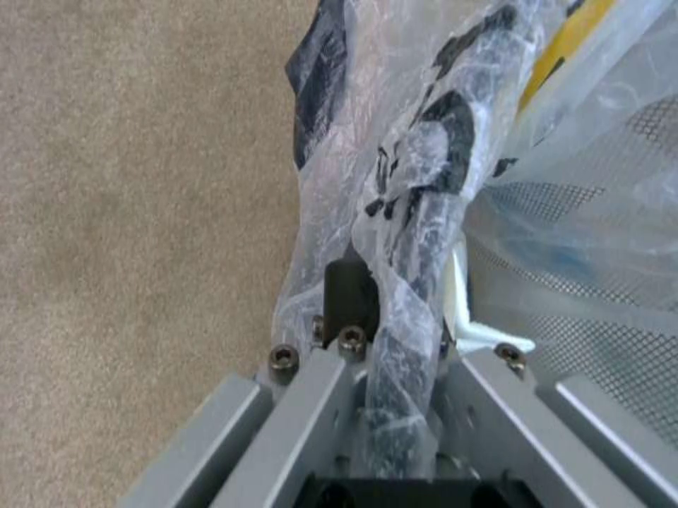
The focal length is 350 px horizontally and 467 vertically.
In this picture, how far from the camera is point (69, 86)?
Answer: Around 14.0 inches.
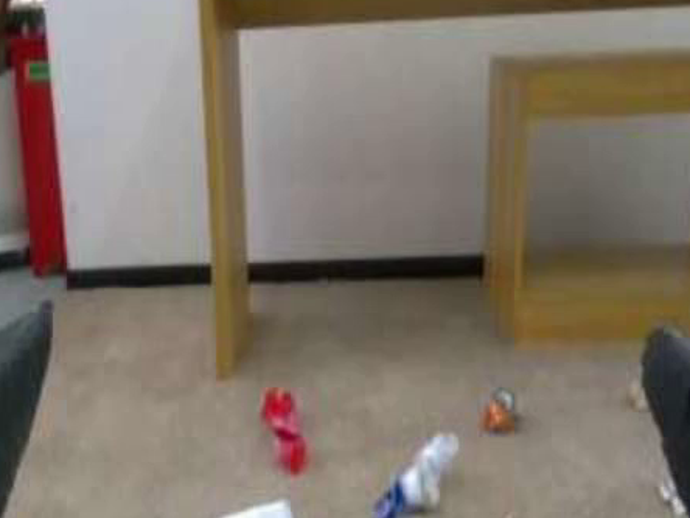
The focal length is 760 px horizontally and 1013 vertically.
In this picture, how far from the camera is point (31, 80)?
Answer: Around 91.3 inches.
